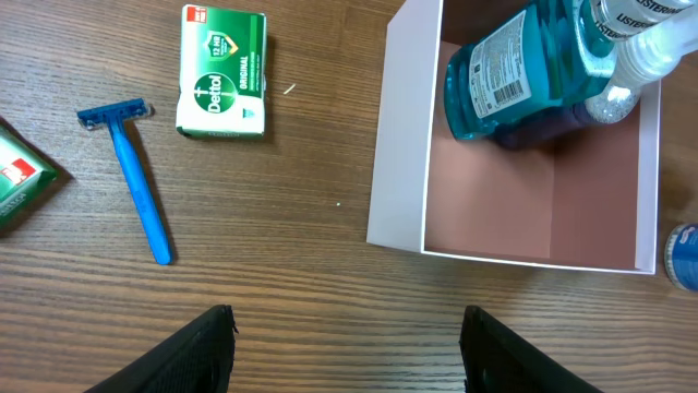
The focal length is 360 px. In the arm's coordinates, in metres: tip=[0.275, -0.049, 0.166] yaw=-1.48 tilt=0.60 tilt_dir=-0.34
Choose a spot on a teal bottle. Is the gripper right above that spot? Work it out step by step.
Teal bottle: at (539, 66)
Where the gripper would land: (282, 260)
Error right in the picture ≈ 0.145 m
Error up in the picture ≈ 0.125 m
Picture right, in the arm's axes = (cos(yaw), sin(yaw)) = (cos(-1.48), sin(-1.48)) = (0.091, -0.996)
Picture up, in the arm's axes = (-sin(yaw), cos(yaw)) = (0.996, 0.091)
Move = error right * picture right + error up * picture up = 0.145 * (0.091, -0.996) + 0.125 * (0.996, 0.091) = (0.138, -0.133) m
New position = tip + move = (0.275, -0.049) + (0.138, -0.133) = (0.413, -0.182) m
Distance to move = sqrt(0.138^2 + (-0.133)^2) = 0.192 m
Lined up (within 0.02 m)? 0.192 >= 0.02, so no
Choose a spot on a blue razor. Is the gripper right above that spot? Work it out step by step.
Blue razor: at (110, 115)
Where the gripper would land: (282, 260)
Error right in the picture ≈ -0.116 m
Error up in the picture ≈ 0.098 m
Picture right, in the arm's axes = (cos(yaw), sin(yaw)) = (cos(-1.48), sin(-1.48)) = (0.091, -0.996)
Picture up, in the arm's axes = (-sin(yaw), cos(yaw)) = (0.996, 0.091)
Move = error right * picture right + error up * picture up = -0.116 * (0.091, -0.996) + 0.098 * (0.996, 0.091) = (0.087, 0.124) m
New position = tip + move = (0.275, -0.049) + (0.087, 0.124) = (0.362, 0.075) m
Distance to move = sqrt(0.087^2 + 0.124^2) = 0.151 m
Lined up (within 0.02 m)? 0.151 >= 0.02, so no
